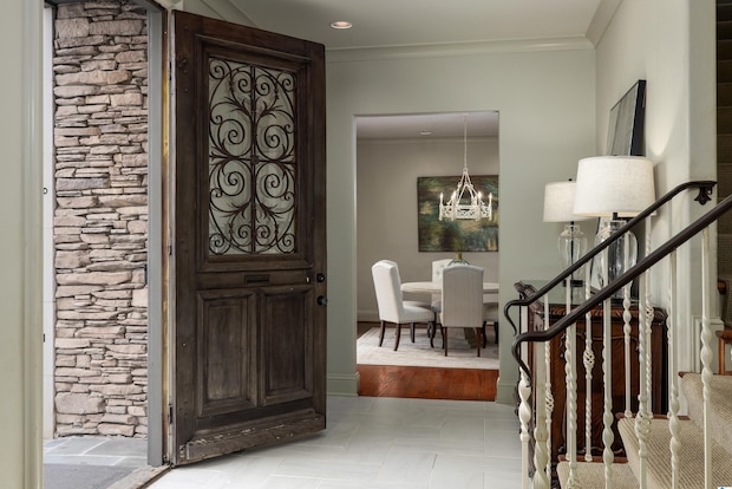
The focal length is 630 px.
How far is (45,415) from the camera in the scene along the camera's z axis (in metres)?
3.89

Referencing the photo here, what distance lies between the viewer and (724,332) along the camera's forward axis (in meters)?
2.55

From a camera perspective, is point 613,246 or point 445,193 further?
point 445,193

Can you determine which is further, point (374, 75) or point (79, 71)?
point (374, 75)

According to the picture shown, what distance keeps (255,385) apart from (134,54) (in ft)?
6.97

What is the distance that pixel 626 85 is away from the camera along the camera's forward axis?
3.71m

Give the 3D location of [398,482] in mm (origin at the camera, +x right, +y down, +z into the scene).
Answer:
(166, 1216, 3205)

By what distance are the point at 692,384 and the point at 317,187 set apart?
2.34 meters

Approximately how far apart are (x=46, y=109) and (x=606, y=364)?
11.7 ft

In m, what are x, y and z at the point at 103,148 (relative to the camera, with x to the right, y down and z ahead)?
(-1.62, -0.59, 3.87)

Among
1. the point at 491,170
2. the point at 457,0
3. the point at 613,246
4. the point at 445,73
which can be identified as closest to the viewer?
the point at 613,246

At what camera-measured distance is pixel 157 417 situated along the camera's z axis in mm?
3381

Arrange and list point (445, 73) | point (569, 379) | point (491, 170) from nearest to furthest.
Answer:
1. point (569, 379)
2. point (445, 73)
3. point (491, 170)

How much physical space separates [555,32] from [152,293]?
333cm

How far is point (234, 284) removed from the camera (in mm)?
3562

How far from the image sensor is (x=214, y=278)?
3.48 meters

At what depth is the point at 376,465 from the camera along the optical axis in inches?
136

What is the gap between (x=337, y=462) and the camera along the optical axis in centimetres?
350

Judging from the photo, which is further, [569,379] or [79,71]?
[79,71]

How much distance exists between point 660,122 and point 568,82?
1864mm

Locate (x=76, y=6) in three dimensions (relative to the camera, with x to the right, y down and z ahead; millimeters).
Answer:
(-1787, -1467, 3886)

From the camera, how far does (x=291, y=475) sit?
3.30m

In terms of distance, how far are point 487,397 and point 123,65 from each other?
3.52 meters
